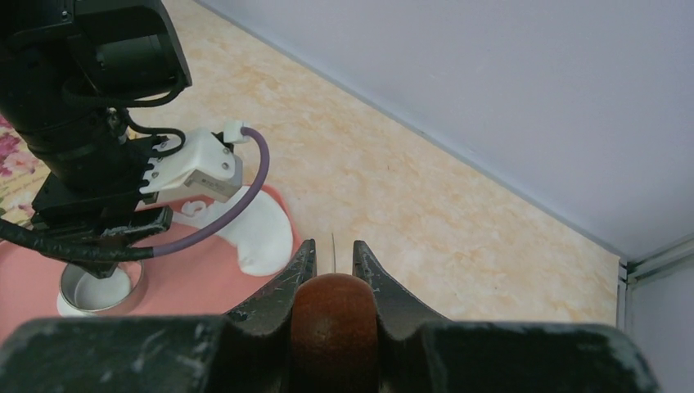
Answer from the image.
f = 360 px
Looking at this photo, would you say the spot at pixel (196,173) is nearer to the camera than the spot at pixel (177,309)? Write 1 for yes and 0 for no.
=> 1
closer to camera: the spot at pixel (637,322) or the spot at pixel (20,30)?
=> spot at pixel (20,30)
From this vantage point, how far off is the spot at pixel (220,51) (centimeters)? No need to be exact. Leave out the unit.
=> 62
